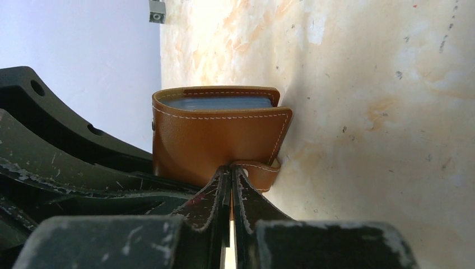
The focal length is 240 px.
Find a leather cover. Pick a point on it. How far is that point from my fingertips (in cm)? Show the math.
Where the fingertips would meet: at (231, 169), depth ≈ 14.9 cm
Leather cover: at (205, 139), depth ≈ 12.9 cm
Ahead = object depth − fingertip depth = 12.9 − 14.9 = -2.0 cm
Right of the fingertips ≈ -1.3 cm
Down from the fingertips ≈ -1.9 cm
Straight-line distance = √(ahead² + right² + down²) = √((-2.0)² + (-1.3)² + (-1.9)²) = 3.0 cm
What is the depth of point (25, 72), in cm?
10.3
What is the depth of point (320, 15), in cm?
11.8
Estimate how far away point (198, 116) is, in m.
0.119
